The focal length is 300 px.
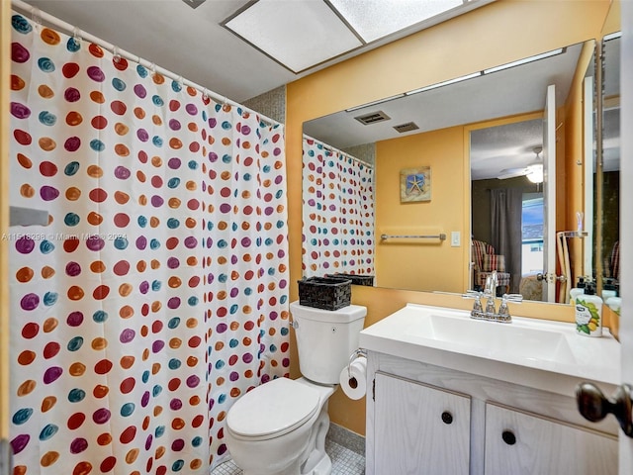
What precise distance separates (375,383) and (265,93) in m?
1.97

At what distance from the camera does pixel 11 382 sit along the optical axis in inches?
40.2

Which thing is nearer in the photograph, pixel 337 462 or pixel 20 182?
pixel 20 182

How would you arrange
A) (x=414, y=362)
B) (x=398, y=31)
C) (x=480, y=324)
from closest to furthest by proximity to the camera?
(x=414, y=362)
(x=480, y=324)
(x=398, y=31)

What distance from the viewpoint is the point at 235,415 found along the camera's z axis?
131cm

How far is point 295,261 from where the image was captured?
201cm

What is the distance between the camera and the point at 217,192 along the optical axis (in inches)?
66.5

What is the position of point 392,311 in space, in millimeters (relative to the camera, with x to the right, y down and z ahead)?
(404, 394, 1613)

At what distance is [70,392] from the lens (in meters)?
1.15

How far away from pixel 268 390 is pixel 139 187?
1130 mm

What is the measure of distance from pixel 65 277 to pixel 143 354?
45 cm

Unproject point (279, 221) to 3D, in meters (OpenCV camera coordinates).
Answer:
(-0.24, -0.11, 1.96)

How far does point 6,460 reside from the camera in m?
0.35

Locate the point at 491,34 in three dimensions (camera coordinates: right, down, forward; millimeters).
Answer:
(767, -893, 1326)

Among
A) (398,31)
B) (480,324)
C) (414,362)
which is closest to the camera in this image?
(414,362)

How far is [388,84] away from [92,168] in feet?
4.72

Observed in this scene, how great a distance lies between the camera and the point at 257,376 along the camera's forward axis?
6.12ft

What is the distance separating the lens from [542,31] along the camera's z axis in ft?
3.99

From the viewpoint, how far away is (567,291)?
1191mm

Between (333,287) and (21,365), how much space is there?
1.26m

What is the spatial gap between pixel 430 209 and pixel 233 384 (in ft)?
4.84

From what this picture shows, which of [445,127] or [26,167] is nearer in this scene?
[26,167]
